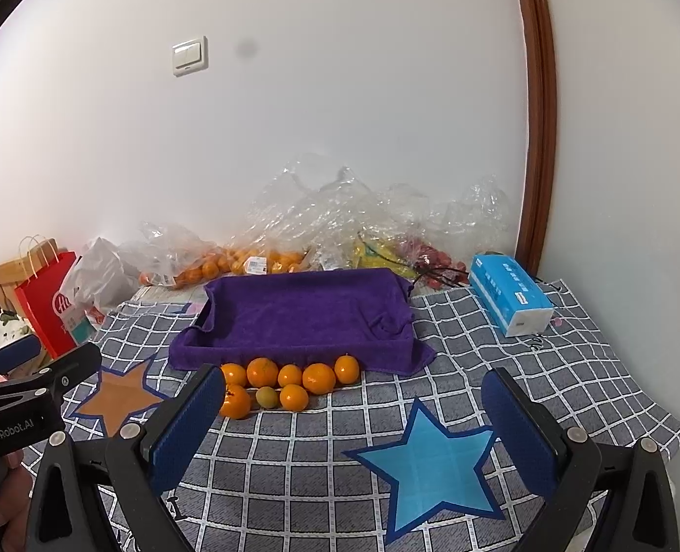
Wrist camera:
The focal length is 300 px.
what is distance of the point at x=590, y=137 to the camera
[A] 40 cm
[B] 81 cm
[A]
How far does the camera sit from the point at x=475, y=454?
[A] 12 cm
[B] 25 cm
[B]
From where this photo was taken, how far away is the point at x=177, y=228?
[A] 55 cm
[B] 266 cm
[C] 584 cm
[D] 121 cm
[A]
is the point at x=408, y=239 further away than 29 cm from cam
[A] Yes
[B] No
[A]
